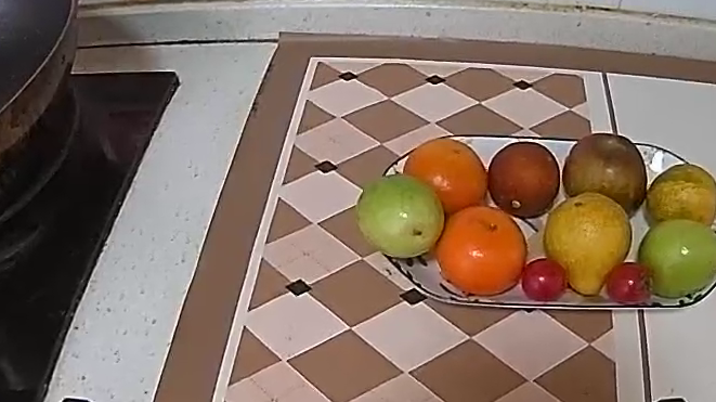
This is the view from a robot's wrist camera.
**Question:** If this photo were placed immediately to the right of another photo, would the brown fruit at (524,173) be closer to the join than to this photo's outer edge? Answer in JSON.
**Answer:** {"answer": "no"}

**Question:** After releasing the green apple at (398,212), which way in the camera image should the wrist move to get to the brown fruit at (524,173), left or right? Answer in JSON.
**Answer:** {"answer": "right"}

